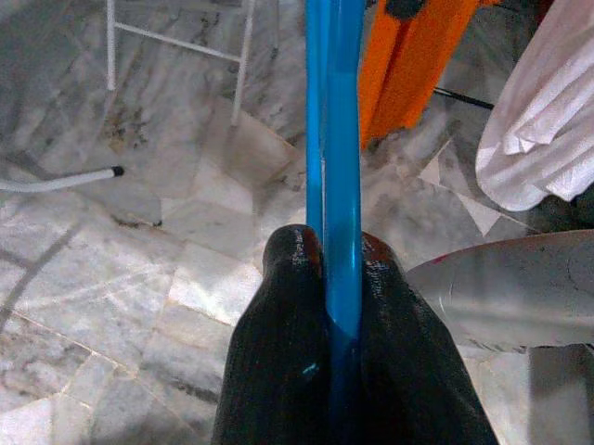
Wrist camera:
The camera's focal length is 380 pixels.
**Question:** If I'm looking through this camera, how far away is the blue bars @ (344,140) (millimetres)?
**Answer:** 73 mm

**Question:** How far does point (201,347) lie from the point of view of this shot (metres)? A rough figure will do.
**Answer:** 0.80 m

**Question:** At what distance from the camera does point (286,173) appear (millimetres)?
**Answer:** 1054 mm

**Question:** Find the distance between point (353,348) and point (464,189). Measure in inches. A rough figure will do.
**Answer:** 47 in

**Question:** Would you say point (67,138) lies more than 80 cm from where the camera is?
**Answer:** yes

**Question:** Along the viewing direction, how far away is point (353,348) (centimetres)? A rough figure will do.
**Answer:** 6 cm

